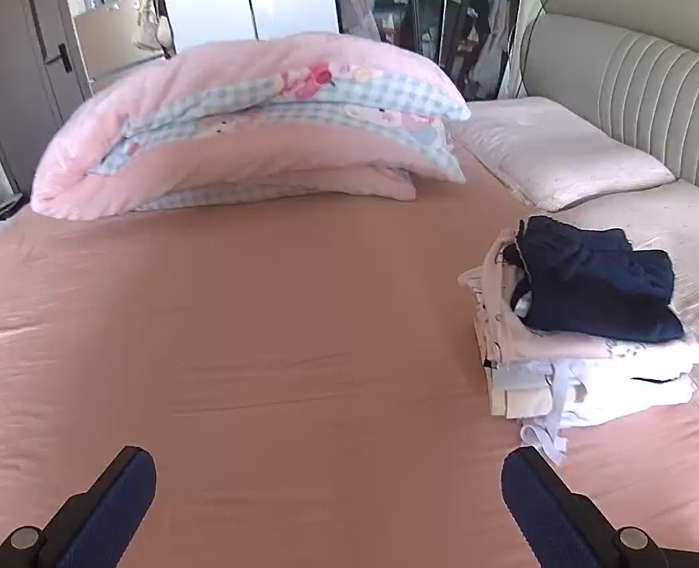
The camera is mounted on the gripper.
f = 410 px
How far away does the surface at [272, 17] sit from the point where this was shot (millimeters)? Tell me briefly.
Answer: Along the camera's viewing axis, the surface at [272, 17] is 1589 millimeters out.
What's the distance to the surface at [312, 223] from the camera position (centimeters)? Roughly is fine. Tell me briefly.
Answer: In this image, the depth of the surface at [312, 223] is roughly 75 centimeters.
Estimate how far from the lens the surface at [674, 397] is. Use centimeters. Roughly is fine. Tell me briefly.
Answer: The camera is separated from the surface at [674, 397] by 36 centimeters.
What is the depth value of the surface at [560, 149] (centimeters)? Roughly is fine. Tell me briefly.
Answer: The z-distance from the camera to the surface at [560, 149] is 83 centimeters.
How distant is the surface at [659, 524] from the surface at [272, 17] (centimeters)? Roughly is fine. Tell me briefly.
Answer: Going straight from the surface at [272, 17] to the surface at [659, 524] covers 205 centimeters.
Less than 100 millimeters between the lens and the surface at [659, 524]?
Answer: no
